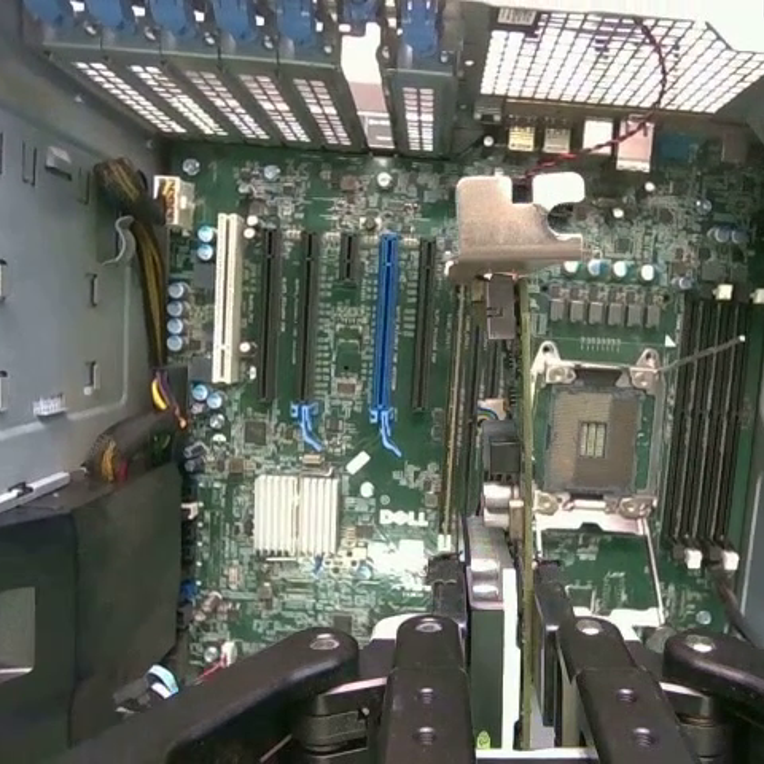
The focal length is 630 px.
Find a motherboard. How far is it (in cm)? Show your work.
Pixel: (350, 378)
Opposite edges: (191, 405), (756, 388)
Apparent size = √((756 - 191)² + (405 - 388)²) = 565 px
Physical size ≈ 30.5 cm
Distance from the camera = focal length · physical size / apparent size = 630 · 30.5 / 565 = 34.0 cm
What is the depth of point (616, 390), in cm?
33.8
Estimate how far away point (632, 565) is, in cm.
35.0
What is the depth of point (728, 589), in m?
0.329
